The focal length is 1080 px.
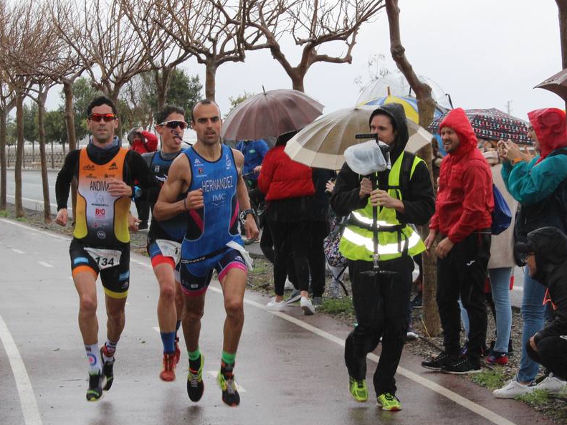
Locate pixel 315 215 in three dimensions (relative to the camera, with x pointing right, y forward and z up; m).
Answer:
(0.36, 11.93, -0.03)

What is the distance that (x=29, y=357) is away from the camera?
31.6ft

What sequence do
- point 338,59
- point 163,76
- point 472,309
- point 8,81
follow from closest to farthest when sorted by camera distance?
point 472,309
point 338,59
point 163,76
point 8,81

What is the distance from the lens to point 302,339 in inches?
407

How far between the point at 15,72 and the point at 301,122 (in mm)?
22280

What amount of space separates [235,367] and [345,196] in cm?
217

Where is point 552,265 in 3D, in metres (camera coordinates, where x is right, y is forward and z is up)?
(1.77, 7.12, -0.35)

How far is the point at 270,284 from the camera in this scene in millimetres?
14497

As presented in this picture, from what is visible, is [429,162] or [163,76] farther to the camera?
[163,76]

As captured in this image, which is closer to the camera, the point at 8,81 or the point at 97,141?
the point at 97,141

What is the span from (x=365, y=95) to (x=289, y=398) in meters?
8.58

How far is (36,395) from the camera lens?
26.3 ft

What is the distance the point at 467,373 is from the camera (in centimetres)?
867

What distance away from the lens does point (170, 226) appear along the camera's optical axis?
7.96m

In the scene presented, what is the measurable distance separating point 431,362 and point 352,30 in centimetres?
1276

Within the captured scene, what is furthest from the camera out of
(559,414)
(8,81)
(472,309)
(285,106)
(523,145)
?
(8,81)

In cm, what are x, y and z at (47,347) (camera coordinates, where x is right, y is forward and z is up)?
(-219, 1010, -126)

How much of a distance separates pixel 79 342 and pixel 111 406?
2758 millimetres

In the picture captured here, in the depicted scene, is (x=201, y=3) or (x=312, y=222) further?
(x=201, y=3)

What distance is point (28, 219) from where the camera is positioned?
1192 inches

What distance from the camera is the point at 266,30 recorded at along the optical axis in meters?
20.1

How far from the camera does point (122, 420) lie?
7.26 meters

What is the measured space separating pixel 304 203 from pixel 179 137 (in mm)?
2708
